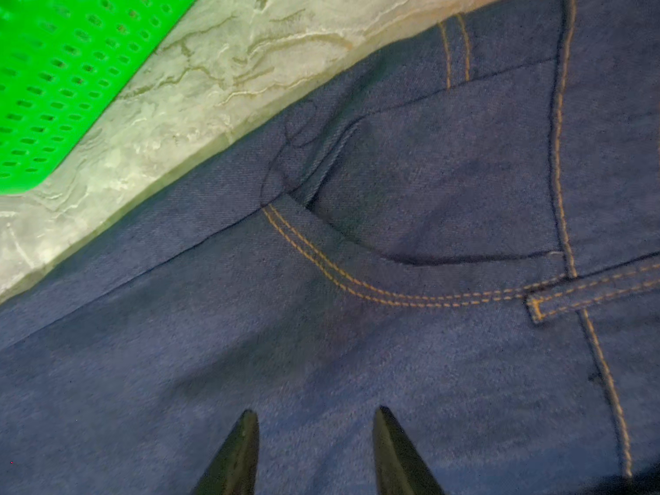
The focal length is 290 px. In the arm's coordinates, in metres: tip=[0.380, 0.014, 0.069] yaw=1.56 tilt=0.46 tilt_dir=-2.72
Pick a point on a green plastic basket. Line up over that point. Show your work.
Green plastic basket: at (22, 68)
Where the gripper would land: (329, 365)
Offset right in the picture ≈ -0.106 m
Offset up in the picture ≈ 0.115 m
Picture right, in the arm's axes = (cos(yaw), sin(yaw)) = (cos(1.56), sin(1.56)) = (0.011, 1.000)
Picture up, in the arm's axes = (-sin(yaw), cos(yaw)) = (-1.000, 0.011)
Move = offset right × picture right + offset up × picture up = -0.106 × (0.011, 1.000) + 0.115 × (-1.000, 0.011) = (-0.116, -0.105) m
New position = tip + move = (0.380, 0.014) + (-0.116, -0.105) = (0.264, -0.091) m
Length of the move = √((-0.116)² + (-0.105)²) = 0.156 m
Lined up before moving (within 0.02 m)? 0.156 ≥ 0.02, so no
